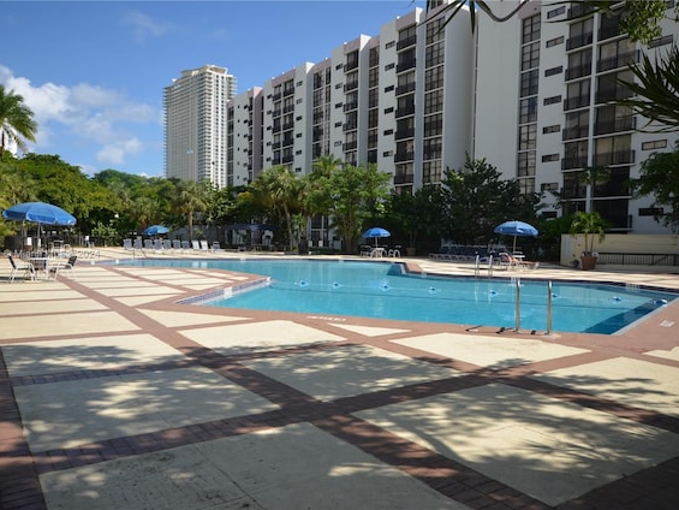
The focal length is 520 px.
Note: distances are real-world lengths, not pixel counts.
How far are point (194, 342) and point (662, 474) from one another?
231 inches

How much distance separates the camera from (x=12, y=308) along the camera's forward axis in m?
10.2

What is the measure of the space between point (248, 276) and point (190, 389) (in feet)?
46.7

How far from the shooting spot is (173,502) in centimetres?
304

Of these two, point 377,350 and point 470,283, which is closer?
point 377,350

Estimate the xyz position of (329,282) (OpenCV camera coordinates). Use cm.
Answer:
(-40, 111, 2137)

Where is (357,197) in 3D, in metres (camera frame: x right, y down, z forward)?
(1.34, -4.24, 38.81)

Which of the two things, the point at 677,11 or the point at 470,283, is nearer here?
the point at 677,11

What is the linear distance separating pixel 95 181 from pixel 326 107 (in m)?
28.5

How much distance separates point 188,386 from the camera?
5353 mm

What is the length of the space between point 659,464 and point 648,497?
59 centimetres

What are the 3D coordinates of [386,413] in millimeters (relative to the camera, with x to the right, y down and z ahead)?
(419, 1416, 4684)

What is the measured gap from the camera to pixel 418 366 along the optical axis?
21.0ft

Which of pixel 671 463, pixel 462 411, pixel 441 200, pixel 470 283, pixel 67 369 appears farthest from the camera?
pixel 441 200

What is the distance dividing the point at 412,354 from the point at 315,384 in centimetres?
196

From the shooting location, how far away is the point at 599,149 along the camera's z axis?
3925 cm

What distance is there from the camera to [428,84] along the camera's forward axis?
168 ft

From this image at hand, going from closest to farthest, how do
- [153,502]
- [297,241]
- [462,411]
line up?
[153,502], [462,411], [297,241]

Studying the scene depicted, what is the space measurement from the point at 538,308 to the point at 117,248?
43511 mm

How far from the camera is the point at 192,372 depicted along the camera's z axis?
5.93 m

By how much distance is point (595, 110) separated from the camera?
3893cm

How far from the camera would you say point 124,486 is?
10.6ft
